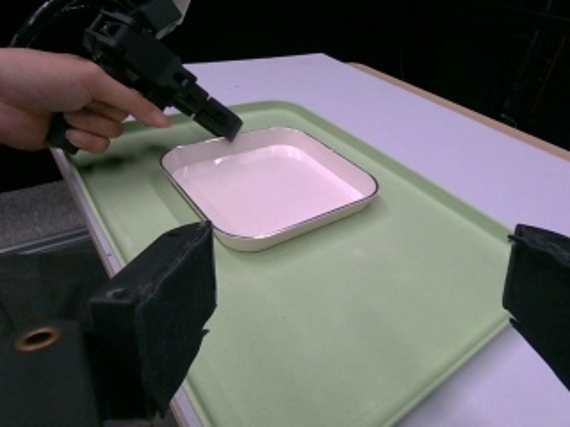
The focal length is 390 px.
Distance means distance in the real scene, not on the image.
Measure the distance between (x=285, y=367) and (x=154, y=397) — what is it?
0.153 meters

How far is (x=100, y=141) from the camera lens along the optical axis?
32.3 centimetres

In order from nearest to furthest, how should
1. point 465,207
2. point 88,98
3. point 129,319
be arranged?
point 129,319 → point 88,98 → point 465,207

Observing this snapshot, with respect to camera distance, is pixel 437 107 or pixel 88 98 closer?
pixel 88 98

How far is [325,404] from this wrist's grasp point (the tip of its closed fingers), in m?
0.120

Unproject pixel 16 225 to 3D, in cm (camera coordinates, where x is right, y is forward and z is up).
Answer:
(-78.2, 120.4, -3.4)

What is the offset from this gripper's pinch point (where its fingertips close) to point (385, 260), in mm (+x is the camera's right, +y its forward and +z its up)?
(55, 169, -26)

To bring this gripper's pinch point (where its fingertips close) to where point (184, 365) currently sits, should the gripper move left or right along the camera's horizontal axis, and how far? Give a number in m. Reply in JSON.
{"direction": "left", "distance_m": 0.040}

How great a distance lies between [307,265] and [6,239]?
46.78 inches

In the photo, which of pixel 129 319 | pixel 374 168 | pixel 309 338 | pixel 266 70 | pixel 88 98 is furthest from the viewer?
pixel 266 70

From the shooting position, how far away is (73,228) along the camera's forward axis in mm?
1201

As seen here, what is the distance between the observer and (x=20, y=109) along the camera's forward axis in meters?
0.287

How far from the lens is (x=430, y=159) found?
0.426 metres

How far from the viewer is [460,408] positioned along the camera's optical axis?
0.634 ft

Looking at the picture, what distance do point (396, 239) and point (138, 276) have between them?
0.843 feet

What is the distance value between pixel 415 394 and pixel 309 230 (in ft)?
0.466

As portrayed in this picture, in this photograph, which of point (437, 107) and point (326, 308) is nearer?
point (326, 308)

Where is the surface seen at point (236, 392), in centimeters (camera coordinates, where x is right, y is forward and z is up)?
(-2.4, 19.8, -9.1)

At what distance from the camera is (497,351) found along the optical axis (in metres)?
0.222

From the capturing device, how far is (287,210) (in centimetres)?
32.5

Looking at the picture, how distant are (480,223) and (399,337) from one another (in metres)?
0.148

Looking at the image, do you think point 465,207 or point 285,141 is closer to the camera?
point 465,207

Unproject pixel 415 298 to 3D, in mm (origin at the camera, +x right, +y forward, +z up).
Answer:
(88, 252, -57)

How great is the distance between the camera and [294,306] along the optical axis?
9.56 inches

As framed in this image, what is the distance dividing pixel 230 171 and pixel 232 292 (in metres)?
0.150

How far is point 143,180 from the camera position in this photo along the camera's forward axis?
350 mm

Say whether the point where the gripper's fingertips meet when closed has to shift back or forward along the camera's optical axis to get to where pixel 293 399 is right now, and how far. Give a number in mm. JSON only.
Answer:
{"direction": "forward", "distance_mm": 84}
